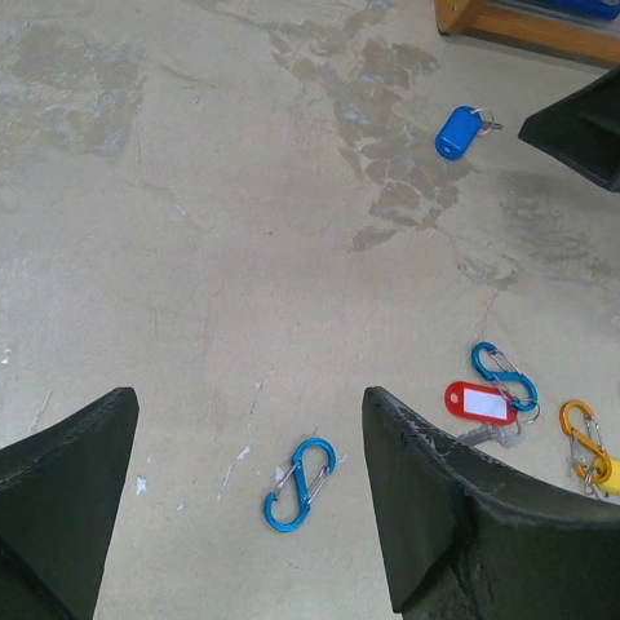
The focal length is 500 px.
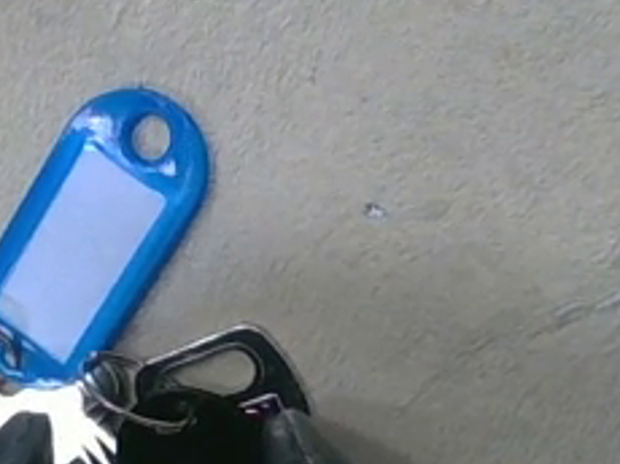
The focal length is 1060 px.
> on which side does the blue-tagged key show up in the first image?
Right
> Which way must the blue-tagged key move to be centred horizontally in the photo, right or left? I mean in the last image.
Right
